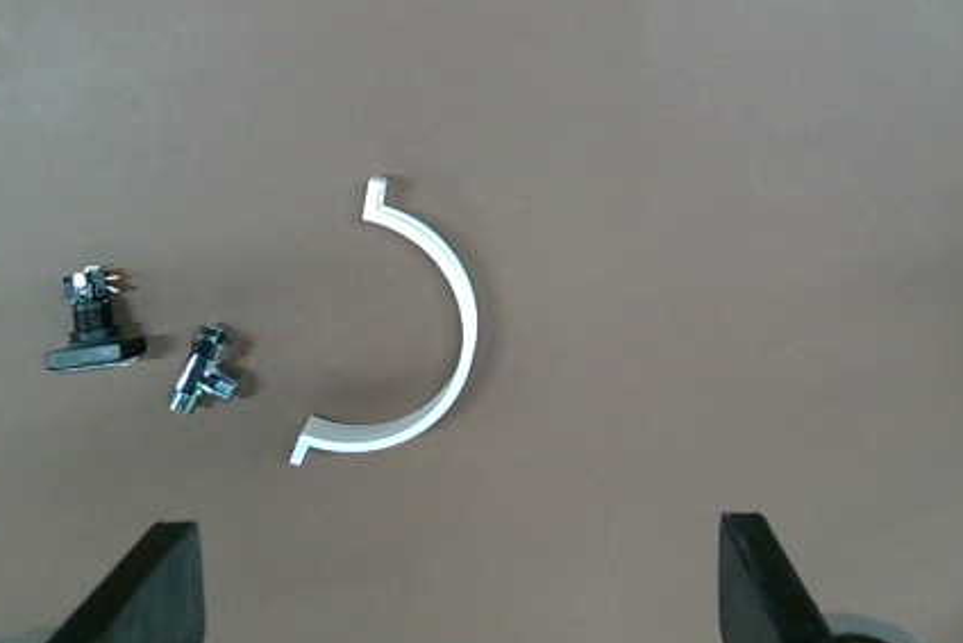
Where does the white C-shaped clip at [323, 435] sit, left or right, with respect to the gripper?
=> Left.
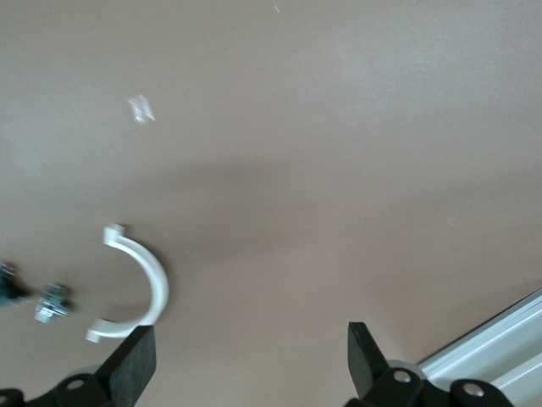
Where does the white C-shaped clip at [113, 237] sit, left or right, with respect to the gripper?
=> Left.
